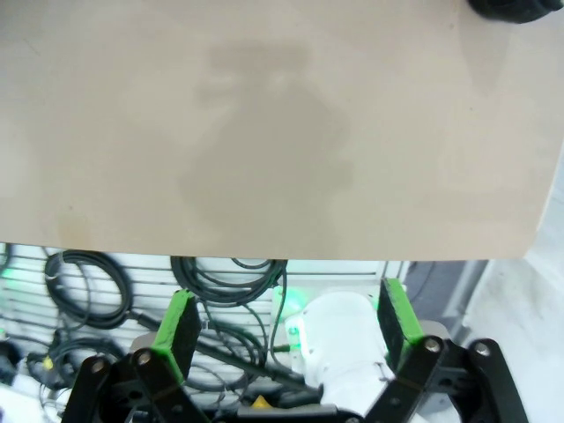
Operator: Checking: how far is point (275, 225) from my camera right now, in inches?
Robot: 12.4
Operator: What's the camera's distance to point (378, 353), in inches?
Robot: 17.0
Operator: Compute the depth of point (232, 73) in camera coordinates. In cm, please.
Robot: 24.8
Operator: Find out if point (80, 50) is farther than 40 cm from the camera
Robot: no
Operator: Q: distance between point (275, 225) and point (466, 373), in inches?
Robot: 9.7
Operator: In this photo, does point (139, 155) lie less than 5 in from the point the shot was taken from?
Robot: no
